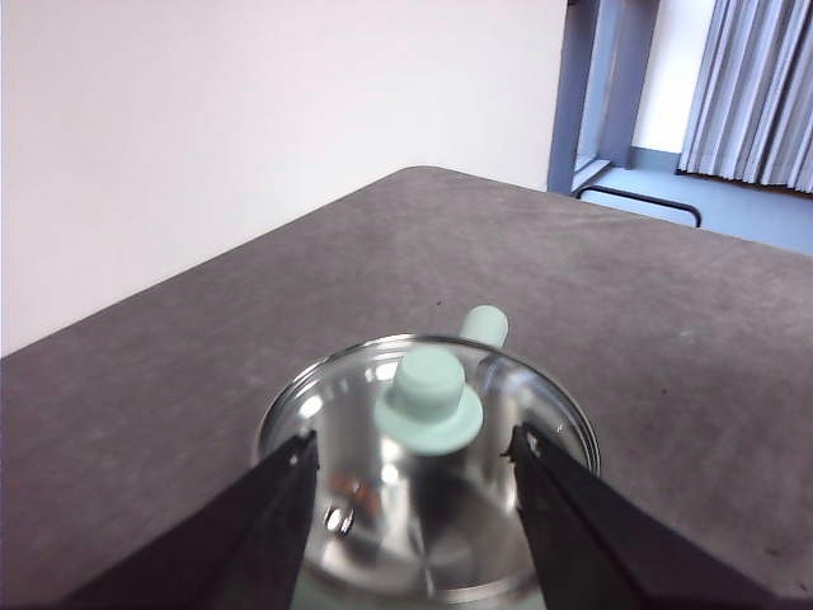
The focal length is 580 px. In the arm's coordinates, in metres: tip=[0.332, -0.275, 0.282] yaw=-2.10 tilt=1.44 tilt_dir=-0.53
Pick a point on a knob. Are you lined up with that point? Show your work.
Knob: at (431, 398)
Going straight down, the gripper lands: below the picture
Offset right in the picture ≈ 0.002 m
Offset up in the picture ≈ 0.103 m
Picture right, in the arm's axes = (cos(yaw), sin(yaw)) = (cos(-2.10), sin(-2.10)) = (-0.505, -0.863)
Picture up, in the arm's axes = (-sin(yaw), cos(yaw)) = (0.863, -0.505)
Move = offset right * picture right + offset up * picture up = 0.002 * (-0.505, -0.863) + 0.103 * (0.863, -0.505) = (0.088, -0.054) m
New position = tip + move = (0.332, -0.275) + (0.088, -0.054) = (0.420, -0.329) m
Length of the move = sqrt(0.088^2 + (-0.054)^2) = 0.103 m
Lined up (within 0.02 m)? 0.103 >= 0.02, so no
